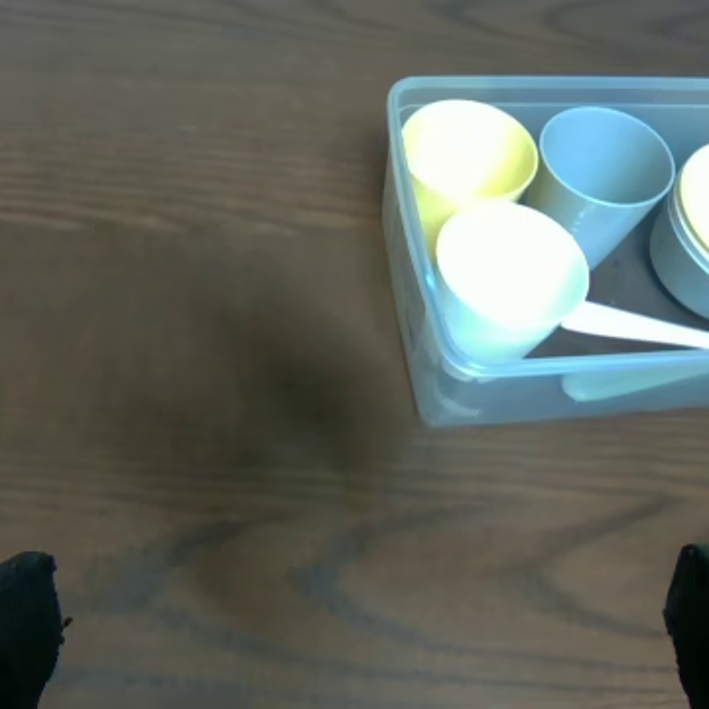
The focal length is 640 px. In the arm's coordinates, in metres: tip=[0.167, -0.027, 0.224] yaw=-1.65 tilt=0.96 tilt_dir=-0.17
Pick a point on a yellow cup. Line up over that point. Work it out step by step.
Yellow cup: pixel (471, 150)
Going straight down, the gripper lands at: (282, 664)
Offset right in the picture ≈ 0.092 m
Offset up in the picture ≈ 0.268 m
Picture right, in the arm's axes = (cos(yaw), sin(yaw)) = (cos(-1.65), sin(-1.65)) = (-0.079, -0.997)
Picture up, in the arm's axes = (-sin(yaw), cos(yaw)) = (0.997, -0.079)
Move = offset right * picture right + offset up * picture up = 0.092 * (-0.079, -0.997) + 0.268 * (0.997, -0.079) = (0.260, -0.113) m
Target = tip + move = (0.167, -0.027) + (0.260, -0.113) = (0.427, -0.140) m
Distance to move = sqrt(0.260^2 + (-0.113)^2) = 0.283 m
Lined up to begin with (within 0.02 m)? 0.283 >= 0.02, so no
